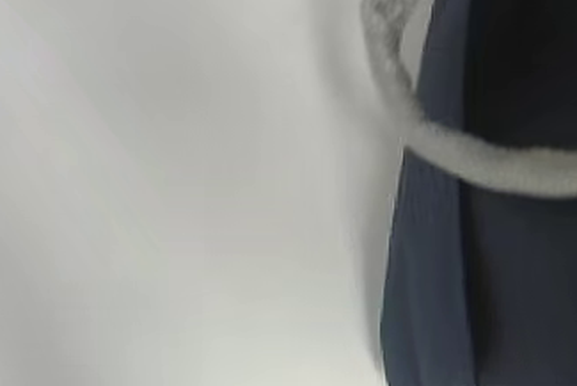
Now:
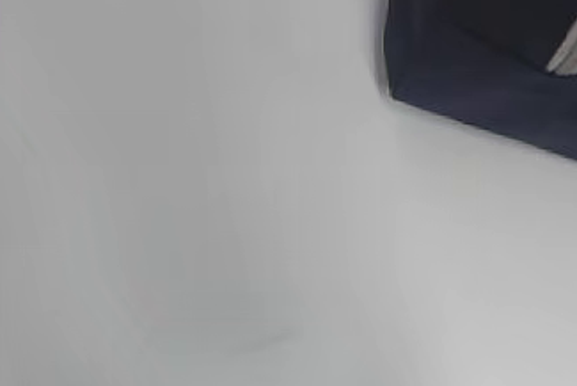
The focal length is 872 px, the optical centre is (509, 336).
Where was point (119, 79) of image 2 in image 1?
[78, 338]
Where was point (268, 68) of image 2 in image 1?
[251, 314]
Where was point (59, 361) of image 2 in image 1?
out of view
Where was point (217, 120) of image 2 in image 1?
[195, 380]
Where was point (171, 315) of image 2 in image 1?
out of view
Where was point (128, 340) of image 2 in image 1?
out of view
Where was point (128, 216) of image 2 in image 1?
out of view
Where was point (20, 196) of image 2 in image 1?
out of view
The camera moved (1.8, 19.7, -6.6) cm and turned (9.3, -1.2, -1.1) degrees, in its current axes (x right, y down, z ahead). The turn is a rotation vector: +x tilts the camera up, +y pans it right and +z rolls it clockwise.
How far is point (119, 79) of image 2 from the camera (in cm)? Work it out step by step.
Match in image 1: (78, 338)
Lens distortion: small
Without the rotation = (78, 338) rotated by (-9.3, 1.2, 1.1) degrees = (94, 472)
Shift in y = 472 - 79 = 393 px
Pixels from centre = 472 - 336 = 136 px
Depth = (focal length · move down - pixels from centre · move ahead) / shift = (872 · 19.7 - 136 · (-6.6)) / 393 = (17178.4 - (-897.6)) / 393 = 18076 / 393 = 46.0 cm
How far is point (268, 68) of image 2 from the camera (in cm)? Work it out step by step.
Match in image 1: (251, 314)
Lens distortion: small
Without the rotation = (251, 314) rotated by (-9.3, 1.2, 1.1) degrees = (268, 451)
Shift in y = 451 - 68 = 383 px
Pixels from centre = 451 - 336 = 115 px
Depth = (focal length · move down - pixels from centre · move ahead) / shift = (872 · 19.7 - 115 · (-6.6)) / 383 = (17178.4 - (-759)) / 383 = 17937.4 / 383 = 46.8 cm
